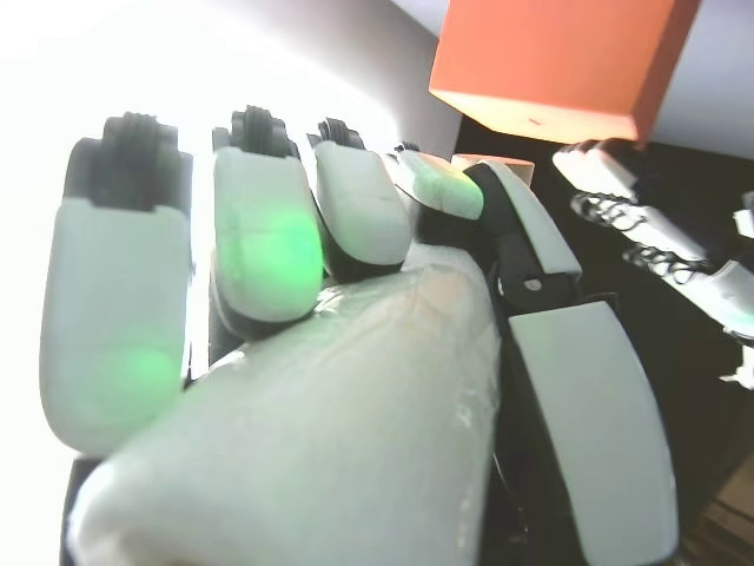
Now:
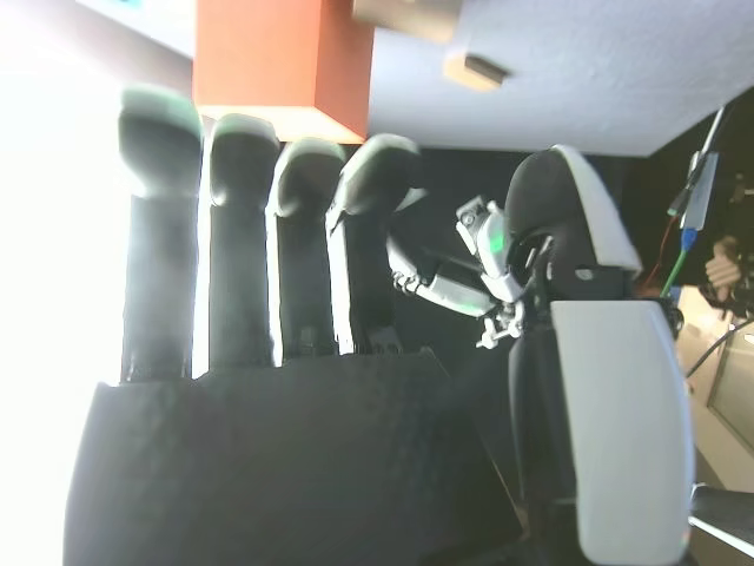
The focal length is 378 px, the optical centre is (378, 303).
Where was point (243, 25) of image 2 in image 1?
out of view
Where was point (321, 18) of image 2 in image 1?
out of view
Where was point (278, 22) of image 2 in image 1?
out of view
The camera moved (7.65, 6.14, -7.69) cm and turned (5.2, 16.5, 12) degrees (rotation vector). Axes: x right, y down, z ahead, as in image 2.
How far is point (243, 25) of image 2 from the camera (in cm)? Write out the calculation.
Same point in image 1: out of view, so can't triangulate
Depth: about 24.6 cm
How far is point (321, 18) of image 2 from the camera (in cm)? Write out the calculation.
Same point in image 1: out of view, so can't triangulate
Depth: about 23.4 cm
